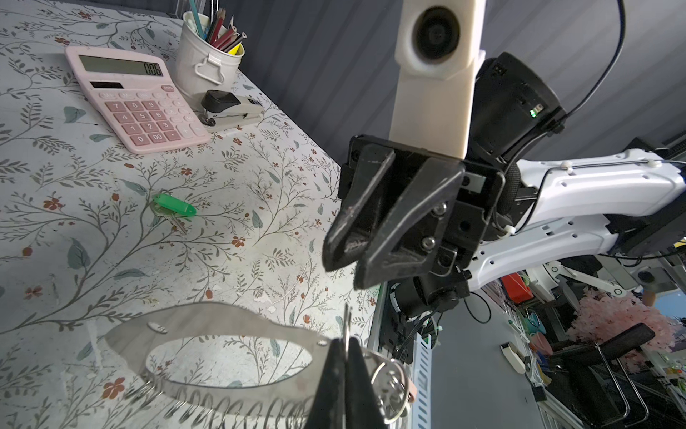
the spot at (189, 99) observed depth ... 16.5 inches
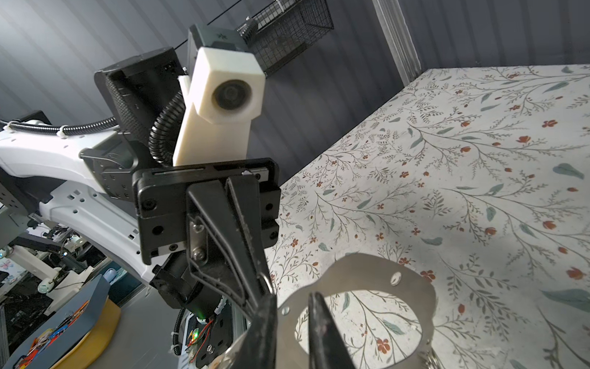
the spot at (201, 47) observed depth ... 4.6 inches
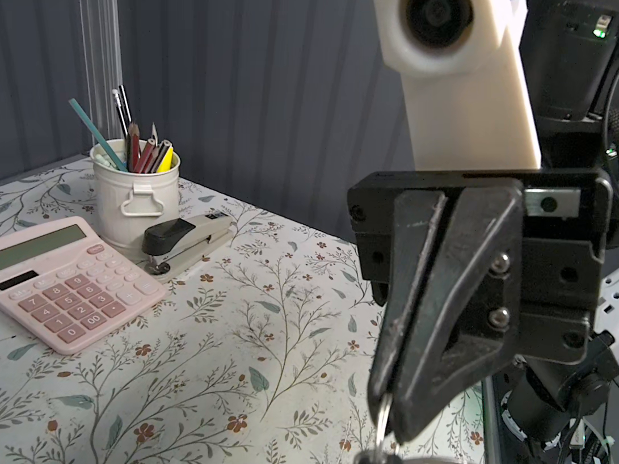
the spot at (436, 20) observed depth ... 4.6 inches
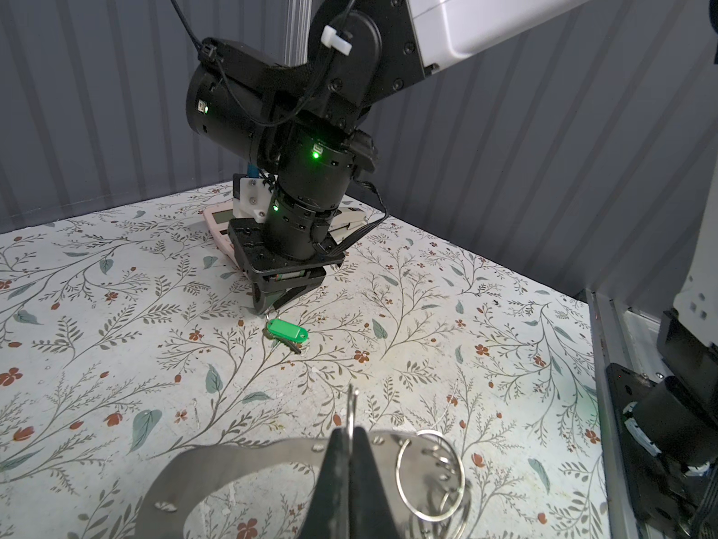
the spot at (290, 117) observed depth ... 8.2 inches
